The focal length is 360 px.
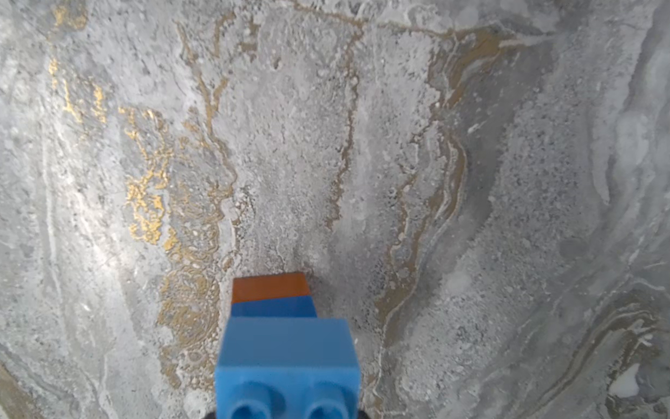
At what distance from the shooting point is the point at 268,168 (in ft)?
0.476

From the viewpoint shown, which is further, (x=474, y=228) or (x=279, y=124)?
(x=474, y=228)

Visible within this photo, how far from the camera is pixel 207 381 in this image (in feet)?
0.540

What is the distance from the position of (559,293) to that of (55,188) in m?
0.235

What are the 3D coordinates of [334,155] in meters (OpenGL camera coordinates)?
(-0.001, 0.020, -0.150)

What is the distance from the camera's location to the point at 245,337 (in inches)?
3.23

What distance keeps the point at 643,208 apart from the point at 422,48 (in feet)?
0.445

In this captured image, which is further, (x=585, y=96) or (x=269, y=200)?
(x=585, y=96)

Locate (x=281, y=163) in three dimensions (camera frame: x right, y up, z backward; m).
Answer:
(-0.023, 0.017, -0.146)

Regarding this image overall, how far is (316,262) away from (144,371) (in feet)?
0.304

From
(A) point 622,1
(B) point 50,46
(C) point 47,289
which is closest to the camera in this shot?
(B) point 50,46

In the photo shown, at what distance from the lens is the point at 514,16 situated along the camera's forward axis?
15.3 centimetres

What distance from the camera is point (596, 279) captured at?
0.201 meters

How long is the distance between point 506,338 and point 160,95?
19.6cm

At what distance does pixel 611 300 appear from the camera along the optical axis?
0.208m

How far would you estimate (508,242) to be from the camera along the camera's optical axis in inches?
7.17

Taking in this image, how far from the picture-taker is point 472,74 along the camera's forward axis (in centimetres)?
15.5

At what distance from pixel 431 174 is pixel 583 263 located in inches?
3.78

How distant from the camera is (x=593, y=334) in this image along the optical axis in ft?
0.696

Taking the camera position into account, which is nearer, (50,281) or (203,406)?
(50,281)

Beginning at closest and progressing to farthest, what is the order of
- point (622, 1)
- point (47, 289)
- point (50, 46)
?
point (50, 46) → point (47, 289) → point (622, 1)

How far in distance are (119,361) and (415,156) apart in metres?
0.156

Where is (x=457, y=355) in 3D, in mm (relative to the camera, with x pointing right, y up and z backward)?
(61, -71, -194)
